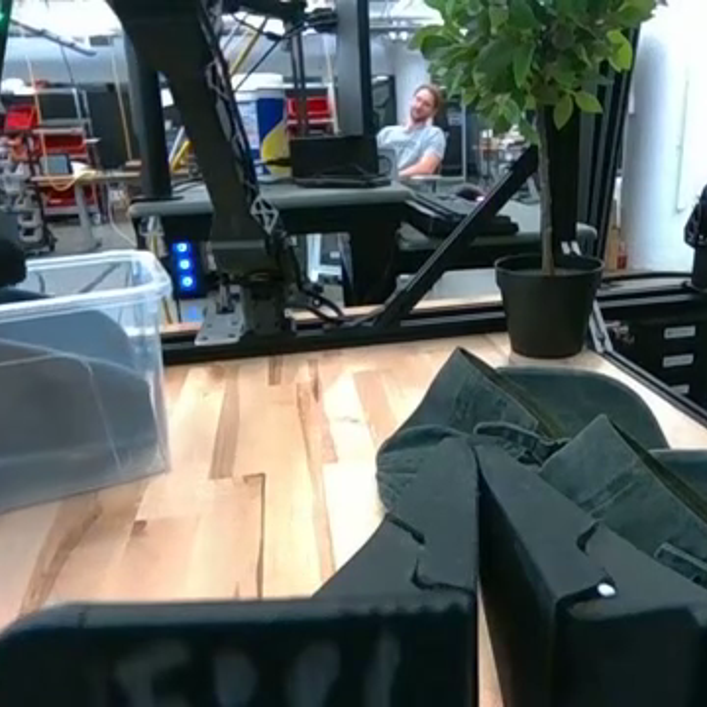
**To have my jaws aim straight at the green hats at column 652, row 491, which way in my camera view: up or down?**
Go down to aim at the green hats at column 652, row 491.

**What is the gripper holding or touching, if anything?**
It seems to be touching the dark green fabric

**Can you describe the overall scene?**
A wooden work surface in a lab or workshop holds a clear plastic bin, some dark green fabric items that look like caps, and a potted plant. Behind it are black frames, a robot arm, desks and shelving. A person in a light shirt is sitting in the background.

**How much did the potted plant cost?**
I can't tell the plant's price from a photo.

**What's the range from the camera to the green hats at column 652, row 491?**
The camera is 362mm from the green hats at column 652, row 491.

**Lateral offset direction of the green hats at column 652, row 491 relative to the TCP: left or right?**
Pretty sure it's right.

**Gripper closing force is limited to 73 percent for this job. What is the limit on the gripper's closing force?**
73 percent

